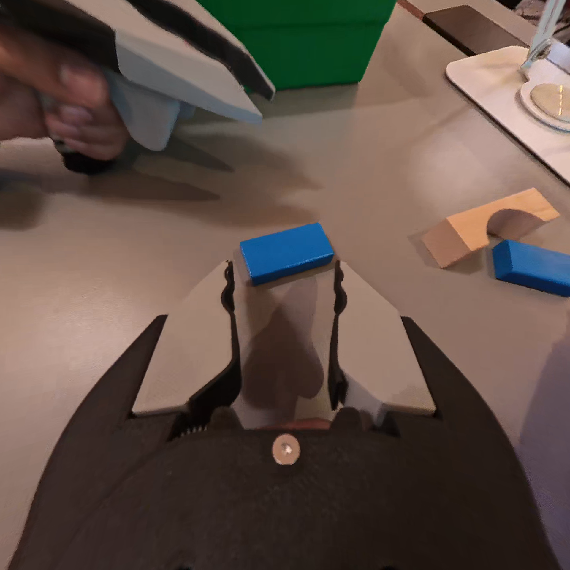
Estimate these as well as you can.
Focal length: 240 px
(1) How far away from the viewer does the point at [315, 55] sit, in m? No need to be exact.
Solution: approximately 0.23 m
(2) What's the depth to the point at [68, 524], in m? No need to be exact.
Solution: approximately 0.04 m
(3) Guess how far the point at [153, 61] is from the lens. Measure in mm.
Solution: approximately 101 mm
